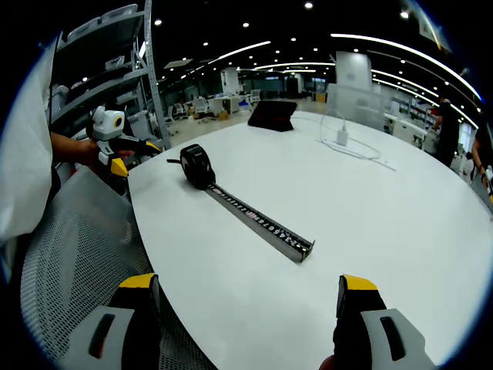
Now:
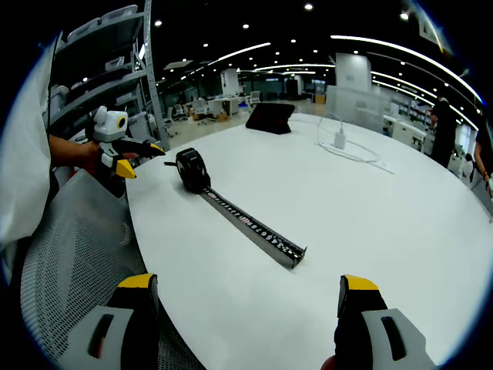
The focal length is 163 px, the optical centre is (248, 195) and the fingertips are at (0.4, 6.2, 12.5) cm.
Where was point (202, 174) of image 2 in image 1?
[206, 170]
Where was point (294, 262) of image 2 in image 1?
[303, 256]
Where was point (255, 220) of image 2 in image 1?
[262, 215]
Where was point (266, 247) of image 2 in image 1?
[274, 241]
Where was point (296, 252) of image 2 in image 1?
[304, 246]
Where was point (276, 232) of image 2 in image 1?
[283, 226]
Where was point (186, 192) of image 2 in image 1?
[191, 188]
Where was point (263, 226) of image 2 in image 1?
[271, 220]
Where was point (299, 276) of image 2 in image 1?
[306, 270]
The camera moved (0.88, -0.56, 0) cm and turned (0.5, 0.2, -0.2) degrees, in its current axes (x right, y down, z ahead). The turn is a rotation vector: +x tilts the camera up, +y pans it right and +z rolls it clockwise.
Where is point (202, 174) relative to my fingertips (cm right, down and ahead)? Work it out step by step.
In image 1: (206, 170)
Lens distortion: small
Without the rotation = (206, 170) rotated by (-0.5, -0.2, 0.2) degrees = (206, 171)
Parallax in x = 206 − 202 = 4 px, too small to triangulate
Depth by eye ≈ 31.8 cm
Right of the camera ≈ -9.4 cm
Down from the camera ≈ -4.2 cm
From the fingertips = (right, down, depth) − fingertips = (-9.4, -4.2, 31.8) − (0.4, 6.2, 12.5) = (-9.8, -10.4, 19.3) cm
Would the fingertips close on that exact spot? no
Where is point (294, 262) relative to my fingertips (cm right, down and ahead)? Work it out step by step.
In image 1: (303, 256)
Lens distortion: small
Without the rotation = (303, 256) rotated by (-0.5, -0.2, 0.2) degrees = (302, 258)
Parallax in x = 302 − 294 = 8 px, too small to triangulate
Depth by eye ≈ 17.3 cm
Right of the camera ≈ 5.3 cm
Down from the camera ≈ 7.8 cm
From the fingertips = (right, down, depth) − fingertips = (5.3, 7.8, 17.3) − (0.4, 6.2, 12.5) = (4.9, 1.6, 4.8) cm
Would the fingertips close on that exact spot? no
